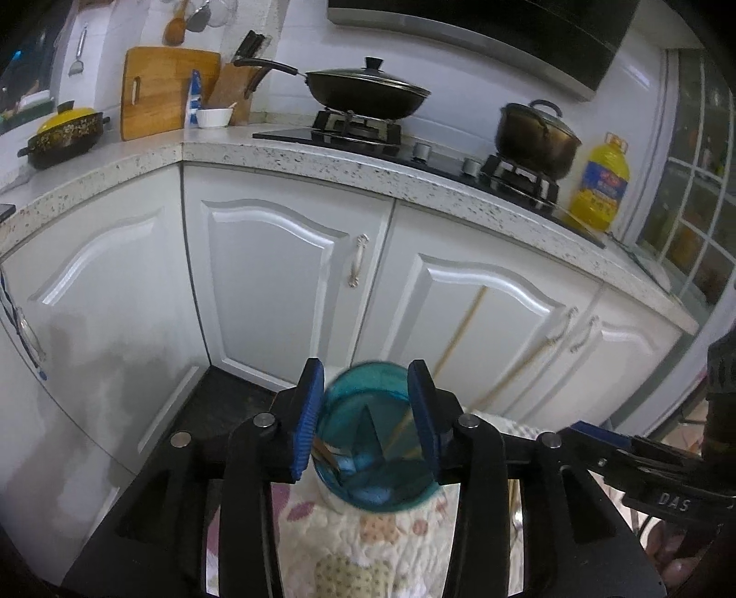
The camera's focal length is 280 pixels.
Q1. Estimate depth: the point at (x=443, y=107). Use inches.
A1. 29.6 inches

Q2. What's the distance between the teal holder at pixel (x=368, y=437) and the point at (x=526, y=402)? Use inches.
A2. 23.8 inches

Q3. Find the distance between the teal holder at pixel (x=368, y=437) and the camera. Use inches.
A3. 9.1 inches

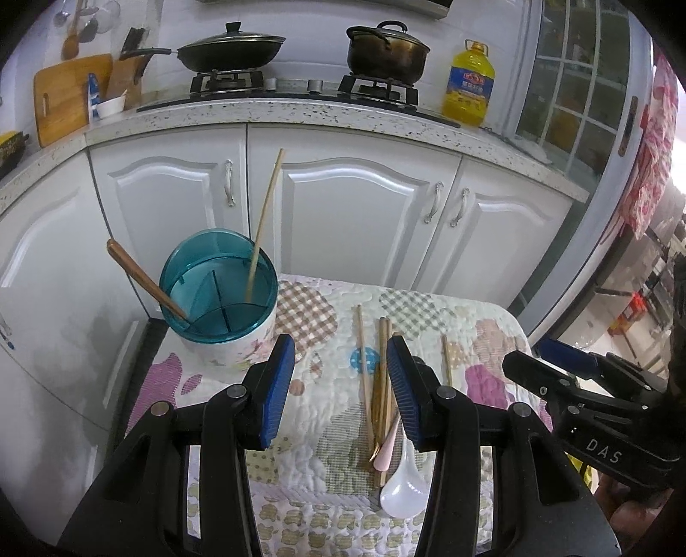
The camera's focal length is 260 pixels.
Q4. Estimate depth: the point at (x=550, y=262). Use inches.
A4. 26.4 inches

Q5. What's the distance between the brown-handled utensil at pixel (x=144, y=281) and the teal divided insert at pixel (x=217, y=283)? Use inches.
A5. 4.5 inches

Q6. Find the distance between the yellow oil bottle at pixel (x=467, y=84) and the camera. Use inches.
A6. 25.4 inches

